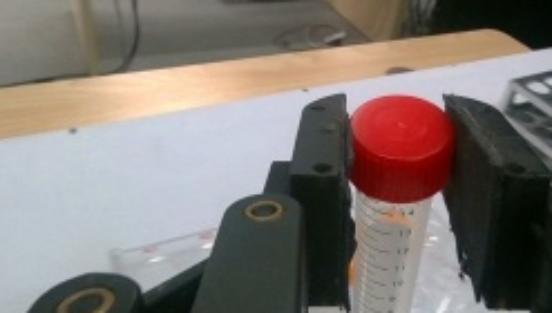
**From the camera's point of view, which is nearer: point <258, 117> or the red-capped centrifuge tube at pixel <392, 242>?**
the red-capped centrifuge tube at pixel <392, 242>

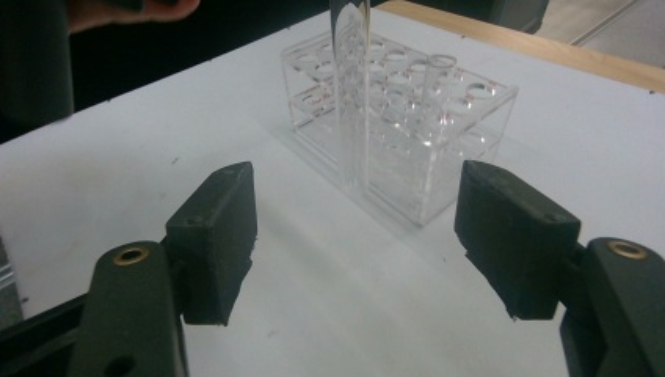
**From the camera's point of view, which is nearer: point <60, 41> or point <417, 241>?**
point <60, 41>

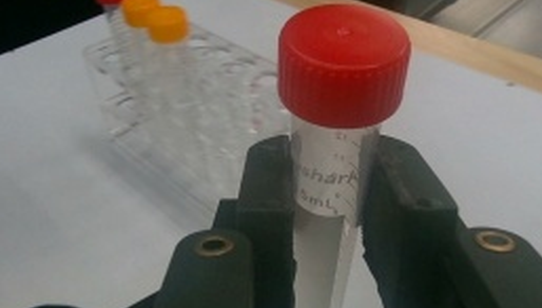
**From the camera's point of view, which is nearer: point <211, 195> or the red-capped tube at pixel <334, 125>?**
the red-capped tube at pixel <334, 125>

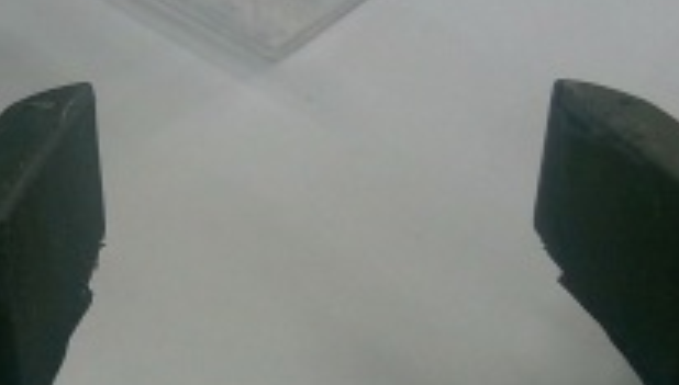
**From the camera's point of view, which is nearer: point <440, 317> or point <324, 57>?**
point <440, 317>

